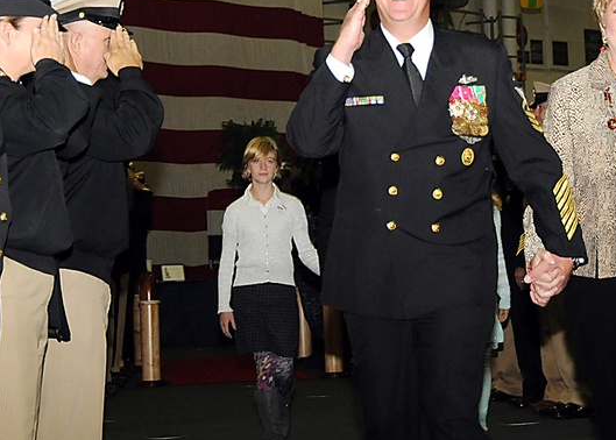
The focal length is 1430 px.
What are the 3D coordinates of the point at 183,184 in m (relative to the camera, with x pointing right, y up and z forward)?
(-1.37, 0.39, 15.75)

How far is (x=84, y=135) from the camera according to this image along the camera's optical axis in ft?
14.4

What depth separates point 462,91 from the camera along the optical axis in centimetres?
416

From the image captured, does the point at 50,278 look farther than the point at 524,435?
No

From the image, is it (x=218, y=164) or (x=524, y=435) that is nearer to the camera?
(x=524, y=435)

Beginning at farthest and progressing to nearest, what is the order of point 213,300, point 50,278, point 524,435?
point 213,300
point 524,435
point 50,278

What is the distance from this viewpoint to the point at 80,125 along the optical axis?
4387mm

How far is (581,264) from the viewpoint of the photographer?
422cm

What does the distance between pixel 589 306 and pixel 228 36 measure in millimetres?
11978

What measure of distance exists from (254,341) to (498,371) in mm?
2808

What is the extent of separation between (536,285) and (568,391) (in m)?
5.09

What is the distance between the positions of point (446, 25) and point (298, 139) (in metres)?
14.0

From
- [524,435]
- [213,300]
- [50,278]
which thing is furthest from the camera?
[213,300]

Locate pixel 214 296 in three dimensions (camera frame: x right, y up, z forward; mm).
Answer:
(-952, -779, 14656)

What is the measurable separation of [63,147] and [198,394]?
6.63 metres

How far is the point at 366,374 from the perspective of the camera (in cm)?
417

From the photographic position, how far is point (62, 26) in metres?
4.56

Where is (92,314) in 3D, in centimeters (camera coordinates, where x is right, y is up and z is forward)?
(-68, -30, 454)

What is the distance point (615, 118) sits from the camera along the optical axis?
4.29m

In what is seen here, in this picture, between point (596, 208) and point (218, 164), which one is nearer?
point (596, 208)

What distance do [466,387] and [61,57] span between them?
1.49m

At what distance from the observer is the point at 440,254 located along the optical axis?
408cm

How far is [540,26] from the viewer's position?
20.9 meters
